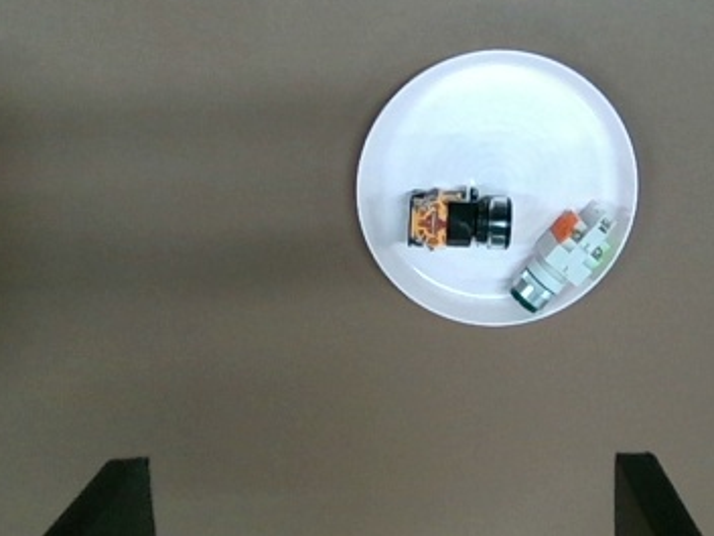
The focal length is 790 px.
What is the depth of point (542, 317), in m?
0.532
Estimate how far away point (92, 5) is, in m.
0.503
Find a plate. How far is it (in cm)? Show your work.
Position in the image: (500, 120)
Endpoints: (358, 188), (637, 188)
Span in the image = 637 - 358 = 279 px
Actual span ≈ 18.6 cm
Depth = focal length * actual span / span in the image = 790 * 18.6 / 279 = 52.7 cm
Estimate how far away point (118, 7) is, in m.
0.503
